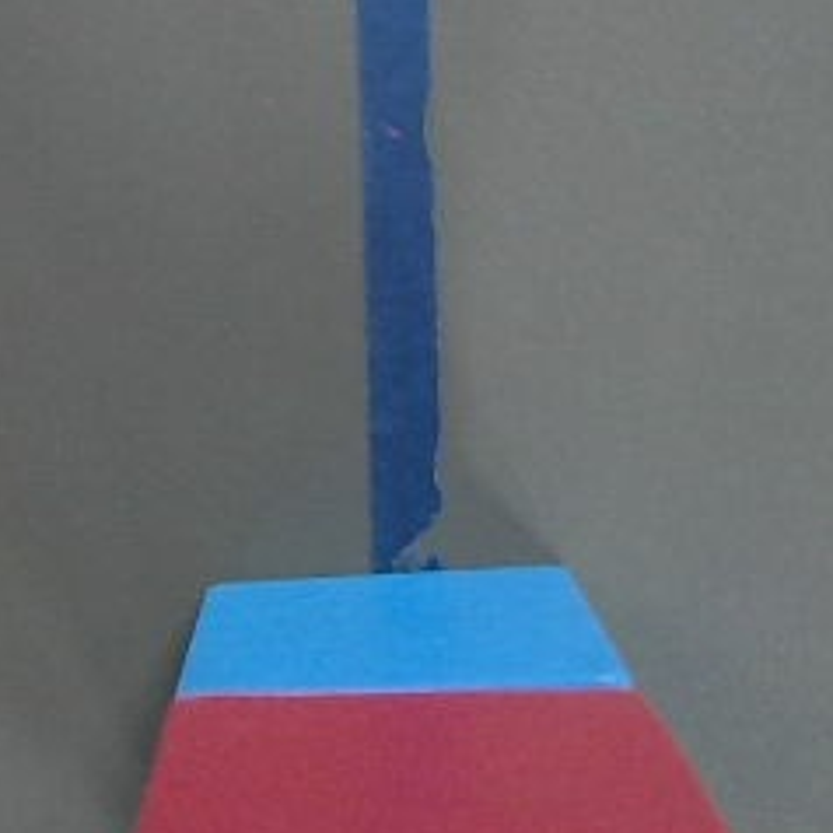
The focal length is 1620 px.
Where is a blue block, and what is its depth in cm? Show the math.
Pixel: (505, 628)
Opposite edges: (192, 636), (598, 628)
Apparent size = √((598 − 192)² + (636 − 628)²) = 406 px
Real size ≈ 4.8 cm
Depth = focal length × real size / apparent size = 1620 × 4.8 / 406 = 19.2 cm
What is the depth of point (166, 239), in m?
0.226
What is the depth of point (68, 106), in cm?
22.6
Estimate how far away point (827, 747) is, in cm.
22.6
